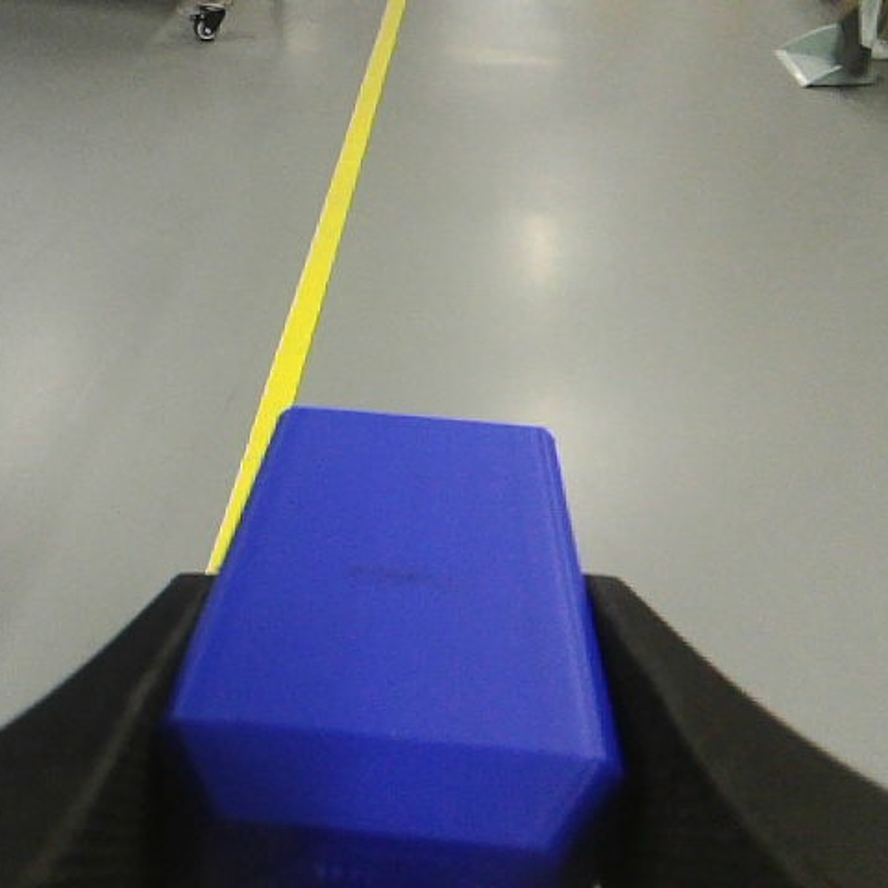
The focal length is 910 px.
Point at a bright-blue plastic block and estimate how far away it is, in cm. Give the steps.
Pixel: (391, 716)
Edges: (189, 648), (596, 648)
Apparent size = 596 − 189 = 407 px
Physical size ≈ 4.5 cm
Depth = focal length × physical size ÷ apparent size = 910 × 4.5 ÷ 407 = 10.1 cm
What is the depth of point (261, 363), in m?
1.695
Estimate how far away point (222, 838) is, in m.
0.095
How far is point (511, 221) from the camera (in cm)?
211.8
